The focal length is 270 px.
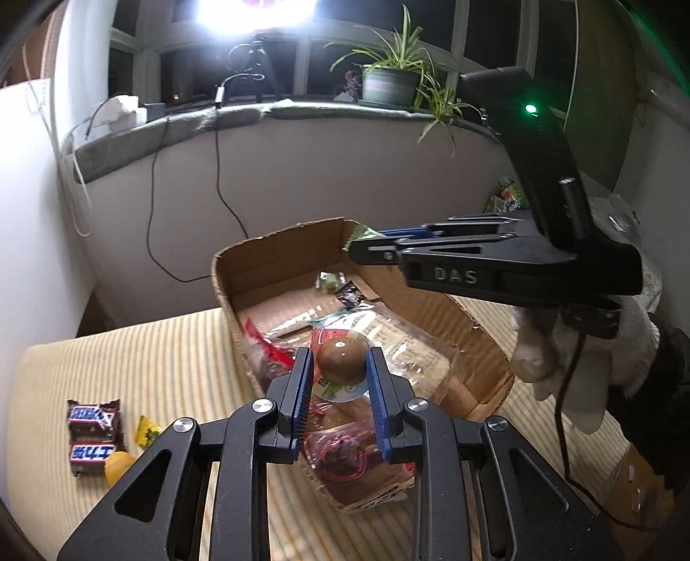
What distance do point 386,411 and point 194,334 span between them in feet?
0.773

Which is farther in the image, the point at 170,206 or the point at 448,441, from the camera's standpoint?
the point at 170,206

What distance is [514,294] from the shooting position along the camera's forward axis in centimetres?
8.8

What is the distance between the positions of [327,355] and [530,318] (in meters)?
0.112

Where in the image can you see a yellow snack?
[117,466]

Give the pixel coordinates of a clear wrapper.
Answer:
(343, 360)

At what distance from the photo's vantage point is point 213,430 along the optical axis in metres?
0.068

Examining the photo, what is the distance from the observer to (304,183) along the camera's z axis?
0.532 meters

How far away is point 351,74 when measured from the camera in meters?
0.927

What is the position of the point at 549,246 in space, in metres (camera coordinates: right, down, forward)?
(0.088, -0.017, 0.085)

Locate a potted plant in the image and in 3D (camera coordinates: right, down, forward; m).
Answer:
(390,84), at (0.119, -0.476, 0.483)

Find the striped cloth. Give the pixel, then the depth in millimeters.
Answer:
[151,367], 205 millimeters

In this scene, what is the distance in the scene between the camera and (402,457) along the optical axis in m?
0.067

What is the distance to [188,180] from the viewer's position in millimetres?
422

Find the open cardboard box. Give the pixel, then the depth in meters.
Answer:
(224, 298), 0.219 meters

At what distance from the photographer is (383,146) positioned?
538mm

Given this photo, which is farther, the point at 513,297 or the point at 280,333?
the point at 280,333

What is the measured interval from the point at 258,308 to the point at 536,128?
27.6 centimetres

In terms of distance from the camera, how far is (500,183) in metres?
0.715

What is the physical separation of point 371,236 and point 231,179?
1.306 ft

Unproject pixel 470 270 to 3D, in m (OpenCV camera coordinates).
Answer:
(0.052, -0.007, 0.097)

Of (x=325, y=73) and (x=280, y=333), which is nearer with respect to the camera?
(x=280, y=333)

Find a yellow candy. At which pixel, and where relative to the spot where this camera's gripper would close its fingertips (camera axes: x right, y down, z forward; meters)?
(147, 430), offset (-0.162, 0.085, 0.023)
